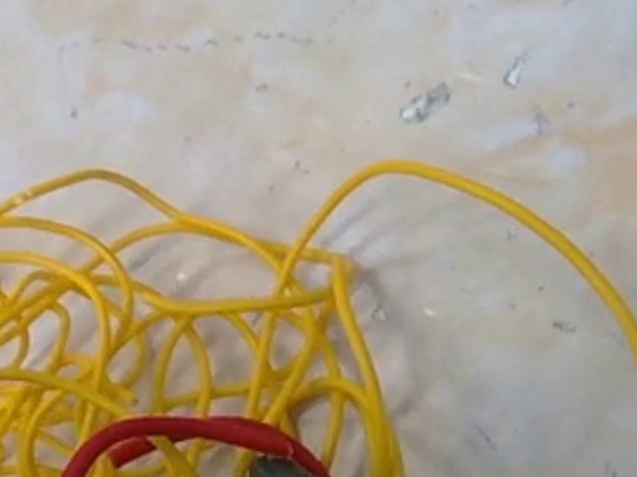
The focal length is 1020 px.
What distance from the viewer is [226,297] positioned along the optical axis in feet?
0.614

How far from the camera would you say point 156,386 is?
7.16 inches

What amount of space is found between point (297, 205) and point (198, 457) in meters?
0.050

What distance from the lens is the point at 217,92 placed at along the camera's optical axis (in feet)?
0.696

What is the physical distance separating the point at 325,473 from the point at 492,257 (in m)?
0.043

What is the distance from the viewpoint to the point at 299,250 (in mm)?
182

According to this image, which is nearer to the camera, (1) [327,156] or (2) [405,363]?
(2) [405,363]

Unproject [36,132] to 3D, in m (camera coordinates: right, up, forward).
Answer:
(-0.065, 0.025, 0.232)

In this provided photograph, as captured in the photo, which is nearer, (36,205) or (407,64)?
(407,64)

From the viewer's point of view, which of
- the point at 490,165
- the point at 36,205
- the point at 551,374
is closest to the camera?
the point at 551,374

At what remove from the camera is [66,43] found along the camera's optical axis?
0.791 ft

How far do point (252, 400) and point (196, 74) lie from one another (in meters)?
0.077

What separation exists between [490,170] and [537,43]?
0.024 meters

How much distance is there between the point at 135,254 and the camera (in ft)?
0.659

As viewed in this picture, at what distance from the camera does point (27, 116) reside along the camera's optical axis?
236mm

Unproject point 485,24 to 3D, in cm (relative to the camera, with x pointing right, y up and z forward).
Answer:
(2.8, 3.7, 19.1)

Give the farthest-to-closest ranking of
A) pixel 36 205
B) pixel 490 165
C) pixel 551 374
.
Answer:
pixel 36 205 → pixel 490 165 → pixel 551 374

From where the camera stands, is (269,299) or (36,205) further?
(36,205)

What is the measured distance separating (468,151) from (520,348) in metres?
0.037

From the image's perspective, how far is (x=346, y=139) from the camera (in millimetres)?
193

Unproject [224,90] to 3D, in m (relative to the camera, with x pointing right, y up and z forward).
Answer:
(-0.020, 0.030, 0.212)

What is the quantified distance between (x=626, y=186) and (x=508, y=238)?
1.8 cm

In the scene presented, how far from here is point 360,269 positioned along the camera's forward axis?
7.04 inches
